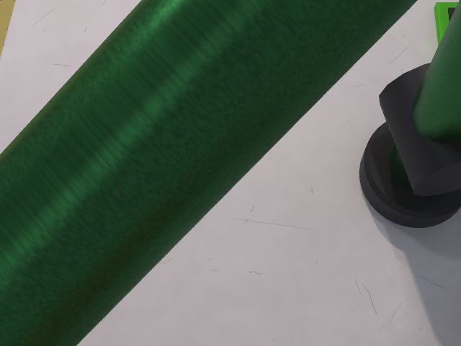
Give the 3D distance separating point (122,34) and point (62,336).
Options: 5.3cm | 8.8cm
8.8cm
Can you tell how far point (68,230) is from the camera?
Options: 21.2cm | 32.8cm
21.2cm
Which lies at the greater depth: point (423,41) or point (328,45)?
Options: point (423,41) | point (328,45)
point (423,41)
Work out how far point (67,265) is from the camera's viewpoint.
Options: 21.5cm | 114.3cm | 65.4cm | 37.5cm
21.5cm
Find the distance between point (67,265) and point (68,230).
1.0cm
What's the distance from my viewpoint to point (122,34)?
Options: 34.5cm | 21.6cm
21.6cm
Range to point (90,78)?
Options: 21.6cm | 34.9cm
21.6cm
